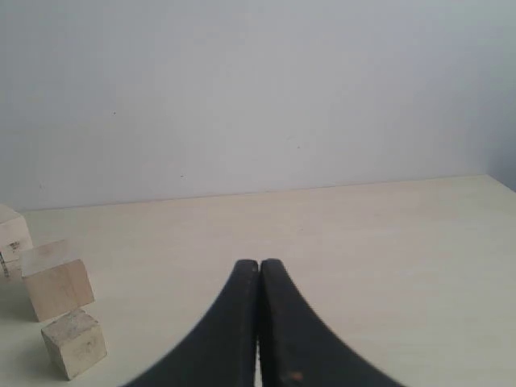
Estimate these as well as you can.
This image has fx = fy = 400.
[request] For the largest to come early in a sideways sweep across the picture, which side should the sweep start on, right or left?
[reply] Left.
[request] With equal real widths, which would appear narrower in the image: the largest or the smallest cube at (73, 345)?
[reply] The largest.
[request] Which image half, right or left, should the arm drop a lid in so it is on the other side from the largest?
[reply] Right.
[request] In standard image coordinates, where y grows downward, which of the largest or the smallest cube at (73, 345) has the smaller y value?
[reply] The largest.
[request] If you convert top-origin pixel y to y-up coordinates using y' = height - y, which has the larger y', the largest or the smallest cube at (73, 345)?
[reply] The largest.
